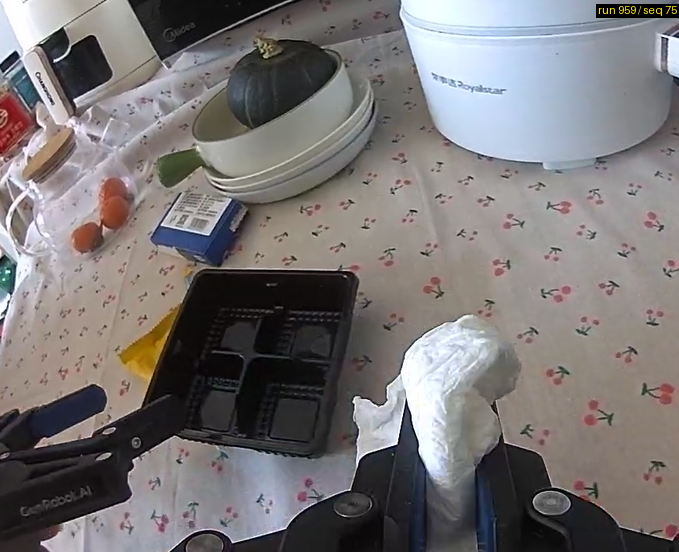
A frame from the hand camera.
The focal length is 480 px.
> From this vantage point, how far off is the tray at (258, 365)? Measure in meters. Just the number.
0.265
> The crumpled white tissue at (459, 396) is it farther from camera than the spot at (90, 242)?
No.
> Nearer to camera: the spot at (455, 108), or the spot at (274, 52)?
spot at (455, 108)
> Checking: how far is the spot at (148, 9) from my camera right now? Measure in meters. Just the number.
0.442
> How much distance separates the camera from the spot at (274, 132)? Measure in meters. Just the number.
0.363
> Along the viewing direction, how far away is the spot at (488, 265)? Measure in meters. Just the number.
0.291
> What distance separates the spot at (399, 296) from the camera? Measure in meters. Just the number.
0.301
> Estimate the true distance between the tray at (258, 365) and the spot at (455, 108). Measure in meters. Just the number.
0.225
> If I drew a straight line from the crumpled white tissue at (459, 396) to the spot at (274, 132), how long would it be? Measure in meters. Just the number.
0.310
